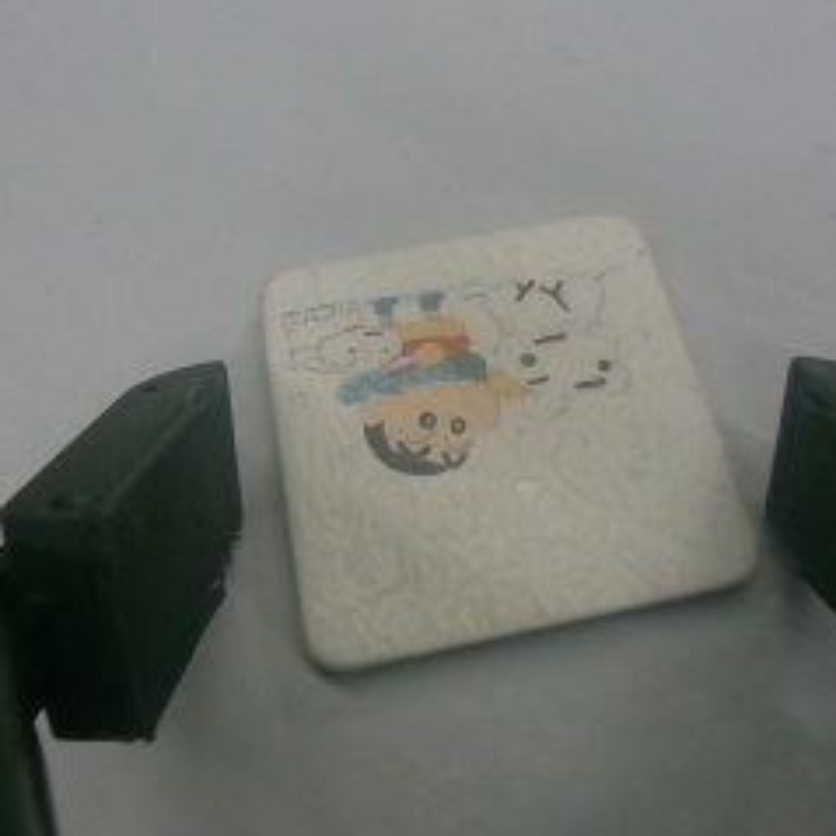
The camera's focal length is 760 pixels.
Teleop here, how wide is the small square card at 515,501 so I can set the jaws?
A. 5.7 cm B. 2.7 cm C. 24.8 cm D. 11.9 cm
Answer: A. 5.7 cm
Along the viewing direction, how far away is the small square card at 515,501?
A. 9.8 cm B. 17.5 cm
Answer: A. 9.8 cm
